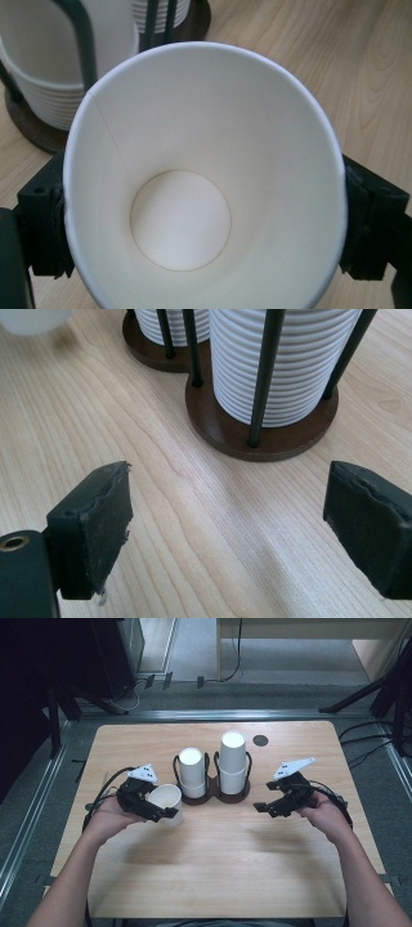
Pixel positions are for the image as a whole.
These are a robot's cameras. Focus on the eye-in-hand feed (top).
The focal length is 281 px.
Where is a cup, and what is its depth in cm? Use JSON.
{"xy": [203, 174], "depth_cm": 13.1}
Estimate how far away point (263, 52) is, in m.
0.25
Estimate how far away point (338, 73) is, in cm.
25.5
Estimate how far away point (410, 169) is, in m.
0.22
